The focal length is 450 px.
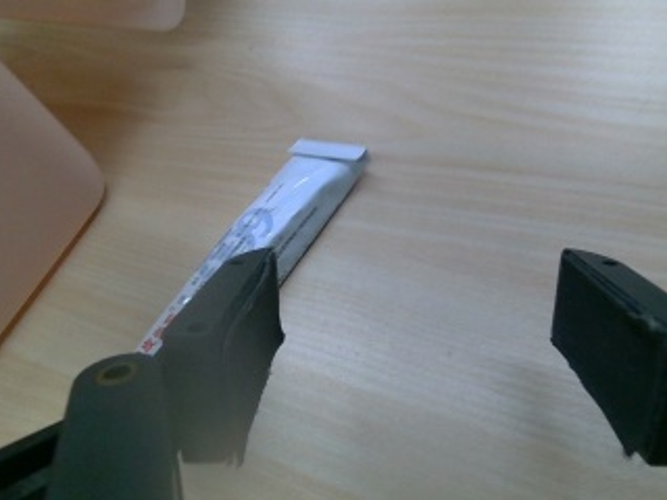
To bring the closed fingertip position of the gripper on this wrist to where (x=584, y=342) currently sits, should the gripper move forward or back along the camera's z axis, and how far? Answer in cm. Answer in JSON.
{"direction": "back", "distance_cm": 2.8}

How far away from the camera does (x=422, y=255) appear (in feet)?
0.508

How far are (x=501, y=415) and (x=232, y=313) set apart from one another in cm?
8.8

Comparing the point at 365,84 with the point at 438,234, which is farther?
the point at 365,84

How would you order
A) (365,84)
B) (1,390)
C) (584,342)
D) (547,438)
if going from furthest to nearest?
(365,84) > (1,390) > (547,438) > (584,342)

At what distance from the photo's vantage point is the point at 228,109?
216 mm

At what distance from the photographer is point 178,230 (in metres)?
0.186

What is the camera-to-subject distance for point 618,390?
0.073 metres

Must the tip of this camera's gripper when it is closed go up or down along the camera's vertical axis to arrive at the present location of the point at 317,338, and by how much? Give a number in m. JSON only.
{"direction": "down", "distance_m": 0.022}

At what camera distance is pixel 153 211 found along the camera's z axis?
0.638 ft

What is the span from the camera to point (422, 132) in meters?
0.182

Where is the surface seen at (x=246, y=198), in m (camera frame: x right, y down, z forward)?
(-0.034, -0.020, 0.186)

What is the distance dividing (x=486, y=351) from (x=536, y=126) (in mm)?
93

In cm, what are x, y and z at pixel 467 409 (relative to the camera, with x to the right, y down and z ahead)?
(3.9, 4.6, 12.7)

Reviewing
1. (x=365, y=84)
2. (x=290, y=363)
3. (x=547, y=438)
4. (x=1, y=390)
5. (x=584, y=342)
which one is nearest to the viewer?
(x=584, y=342)

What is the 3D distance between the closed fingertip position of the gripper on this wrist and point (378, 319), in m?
0.040

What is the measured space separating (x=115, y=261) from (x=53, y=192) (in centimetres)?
3.5

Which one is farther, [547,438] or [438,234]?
[438,234]

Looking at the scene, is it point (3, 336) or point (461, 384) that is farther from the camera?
point (3, 336)

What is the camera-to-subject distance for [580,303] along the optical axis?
0.274 feet

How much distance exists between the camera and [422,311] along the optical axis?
0.476 feet

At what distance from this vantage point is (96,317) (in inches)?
6.84

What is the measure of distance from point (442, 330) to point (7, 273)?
158 millimetres

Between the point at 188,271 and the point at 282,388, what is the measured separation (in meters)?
0.060

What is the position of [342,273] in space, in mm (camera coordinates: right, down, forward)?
(4, 8, 159)

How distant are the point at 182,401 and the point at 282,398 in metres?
0.078

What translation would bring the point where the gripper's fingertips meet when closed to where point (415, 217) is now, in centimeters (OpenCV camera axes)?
(1.0, -1.8, 5.2)
